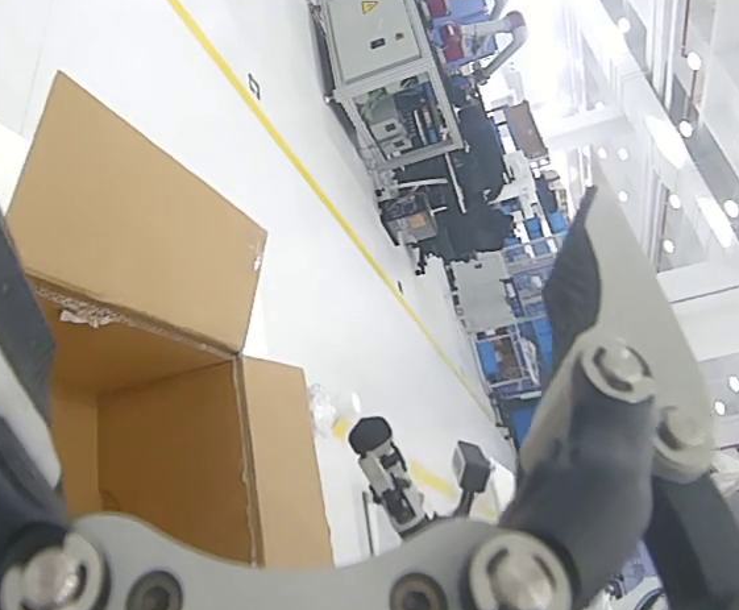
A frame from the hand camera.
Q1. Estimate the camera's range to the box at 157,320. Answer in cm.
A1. 45.7 centimetres

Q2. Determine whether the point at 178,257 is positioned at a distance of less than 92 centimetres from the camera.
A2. Yes

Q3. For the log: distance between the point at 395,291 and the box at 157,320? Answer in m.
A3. 4.352 metres

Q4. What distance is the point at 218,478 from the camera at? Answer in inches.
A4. 22.6 inches

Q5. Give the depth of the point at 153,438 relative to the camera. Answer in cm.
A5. 59.1 centimetres

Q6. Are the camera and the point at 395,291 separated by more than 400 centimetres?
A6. Yes

